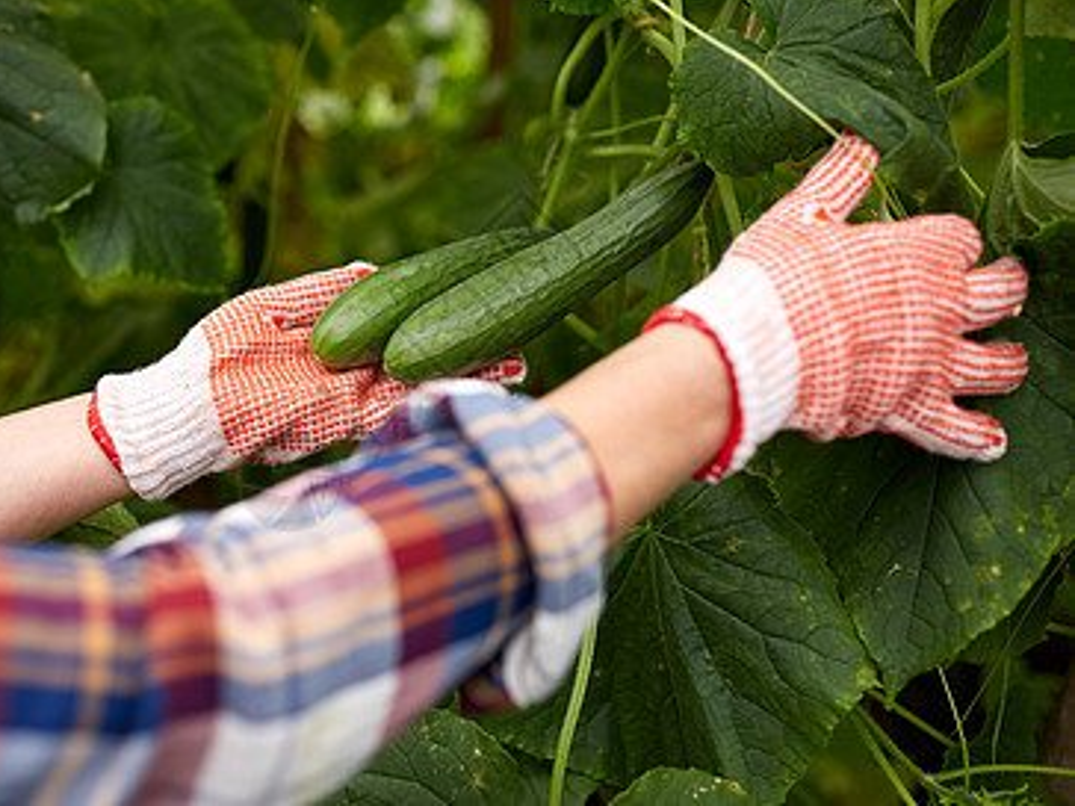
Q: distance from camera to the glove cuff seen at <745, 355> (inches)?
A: 31.1 in.
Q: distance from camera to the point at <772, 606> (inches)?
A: 38.6 in.
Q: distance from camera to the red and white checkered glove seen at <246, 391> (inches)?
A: 37.4 in.
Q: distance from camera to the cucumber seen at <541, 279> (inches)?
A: 36.7 in.
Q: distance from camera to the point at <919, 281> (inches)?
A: 32.5 in.
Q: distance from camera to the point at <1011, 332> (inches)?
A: 35.1 in.
